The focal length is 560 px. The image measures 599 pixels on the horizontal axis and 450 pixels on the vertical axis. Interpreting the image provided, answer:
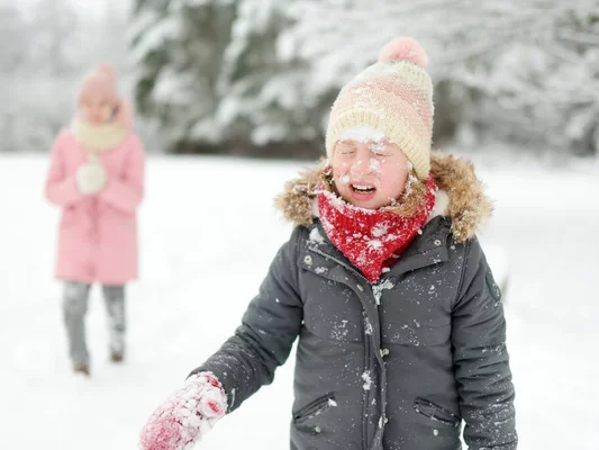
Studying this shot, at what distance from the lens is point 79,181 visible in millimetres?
3695

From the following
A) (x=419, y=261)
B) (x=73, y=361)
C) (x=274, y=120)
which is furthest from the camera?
(x=274, y=120)

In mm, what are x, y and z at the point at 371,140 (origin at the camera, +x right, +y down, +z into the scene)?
(221, -260, 1704)

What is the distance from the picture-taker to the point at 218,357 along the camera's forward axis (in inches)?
66.6

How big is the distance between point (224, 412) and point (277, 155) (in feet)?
53.7

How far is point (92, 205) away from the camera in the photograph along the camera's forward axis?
12.6 feet

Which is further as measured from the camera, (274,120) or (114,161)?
(274,120)

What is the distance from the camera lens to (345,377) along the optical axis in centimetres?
169

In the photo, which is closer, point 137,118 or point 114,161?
point 114,161

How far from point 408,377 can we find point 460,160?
75 cm

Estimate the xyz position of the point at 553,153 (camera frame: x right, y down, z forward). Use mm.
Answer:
(8104, -2277, 17596)

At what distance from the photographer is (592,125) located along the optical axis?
14385mm

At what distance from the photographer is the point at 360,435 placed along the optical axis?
1.66 meters

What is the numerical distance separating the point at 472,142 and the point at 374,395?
1588 cm

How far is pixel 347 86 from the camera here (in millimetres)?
1868

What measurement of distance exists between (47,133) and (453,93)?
16.5 metres

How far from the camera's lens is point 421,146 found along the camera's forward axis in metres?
1.78

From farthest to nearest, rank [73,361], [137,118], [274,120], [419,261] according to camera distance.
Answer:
[137,118] → [274,120] → [73,361] → [419,261]

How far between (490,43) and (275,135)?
31.3ft

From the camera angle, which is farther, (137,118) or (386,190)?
(137,118)

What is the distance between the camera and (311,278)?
1754 millimetres

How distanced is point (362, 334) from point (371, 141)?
23.2 inches

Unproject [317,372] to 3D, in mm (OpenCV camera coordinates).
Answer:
(57, 463, 1743)
